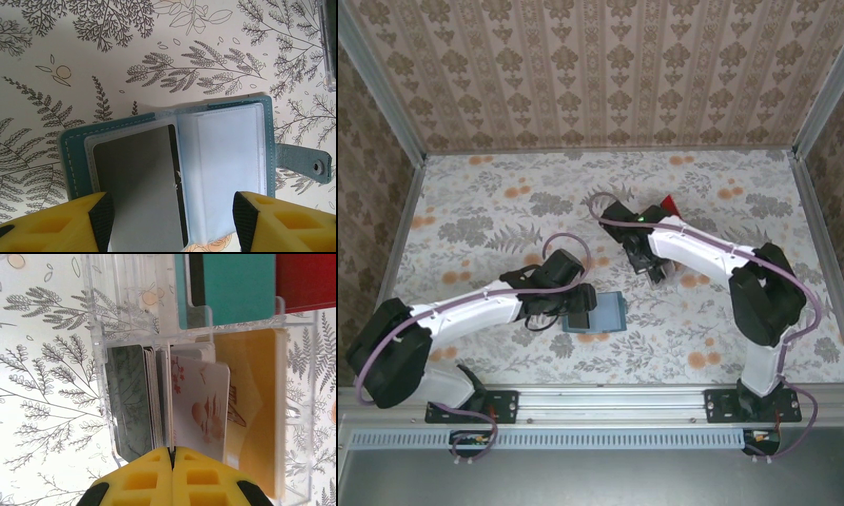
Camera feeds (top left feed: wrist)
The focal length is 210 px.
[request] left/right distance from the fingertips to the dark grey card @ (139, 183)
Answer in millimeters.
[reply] Looks like 19 mm to the left.
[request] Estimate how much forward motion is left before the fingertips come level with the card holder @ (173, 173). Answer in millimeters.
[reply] 34 mm in the pointing direction.
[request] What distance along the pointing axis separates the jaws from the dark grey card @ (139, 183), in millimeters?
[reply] Close to 18 mm.
